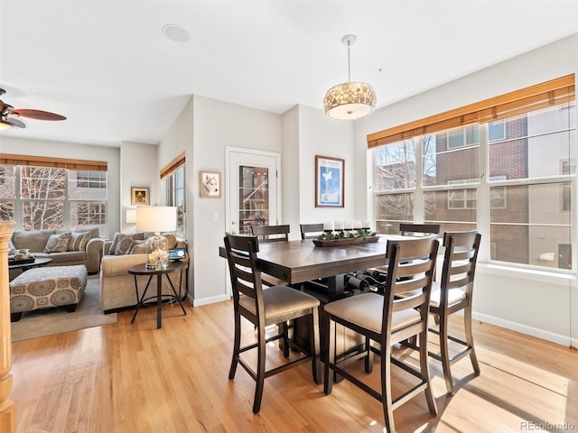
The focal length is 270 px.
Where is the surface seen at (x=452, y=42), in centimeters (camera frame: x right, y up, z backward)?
(146, 156, -245)

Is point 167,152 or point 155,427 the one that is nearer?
point 155,427

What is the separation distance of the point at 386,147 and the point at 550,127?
176 cm

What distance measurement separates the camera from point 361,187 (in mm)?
4195

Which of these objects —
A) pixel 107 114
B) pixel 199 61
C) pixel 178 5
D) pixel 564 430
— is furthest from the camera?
pixel 107 114

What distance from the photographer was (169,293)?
347 centimetres

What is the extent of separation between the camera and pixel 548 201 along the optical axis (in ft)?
8.39

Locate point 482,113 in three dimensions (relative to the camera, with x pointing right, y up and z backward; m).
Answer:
(2.06, 1.10, -2.91)

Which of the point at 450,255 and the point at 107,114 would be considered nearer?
the point at 450,255

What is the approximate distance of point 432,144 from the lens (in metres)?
3.46

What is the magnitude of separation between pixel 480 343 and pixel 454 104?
99.0 inches

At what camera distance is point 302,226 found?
2.86 m

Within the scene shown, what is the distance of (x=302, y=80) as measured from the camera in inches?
123

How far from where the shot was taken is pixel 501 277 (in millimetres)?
2732

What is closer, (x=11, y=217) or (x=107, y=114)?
(x=107, y=114)

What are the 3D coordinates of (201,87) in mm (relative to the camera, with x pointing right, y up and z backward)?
(-1038, 1544, -3262)

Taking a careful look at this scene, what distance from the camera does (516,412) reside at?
158 centimetres

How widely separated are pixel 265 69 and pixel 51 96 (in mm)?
2847

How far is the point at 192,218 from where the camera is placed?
3482mm

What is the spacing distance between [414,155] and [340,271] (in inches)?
109

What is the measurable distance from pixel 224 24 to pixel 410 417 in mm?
2989

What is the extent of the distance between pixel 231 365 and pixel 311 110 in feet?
10.9

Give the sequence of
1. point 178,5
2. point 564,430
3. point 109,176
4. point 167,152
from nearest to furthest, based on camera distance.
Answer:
point 564,430 < point 178,5 < point 167,152 < point 109,176
